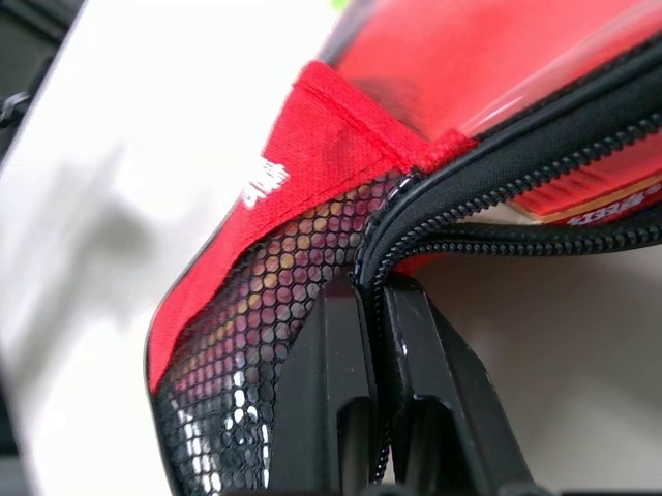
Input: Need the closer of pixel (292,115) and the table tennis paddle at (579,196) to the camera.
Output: I'd say the table tennis paddle at (579,196).
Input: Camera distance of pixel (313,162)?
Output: Somewhere near 0.102 m.
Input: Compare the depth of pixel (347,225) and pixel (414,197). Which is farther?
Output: Pixel (347,225) is deeper.
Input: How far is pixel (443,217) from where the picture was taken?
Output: Roughly 0.074 m.
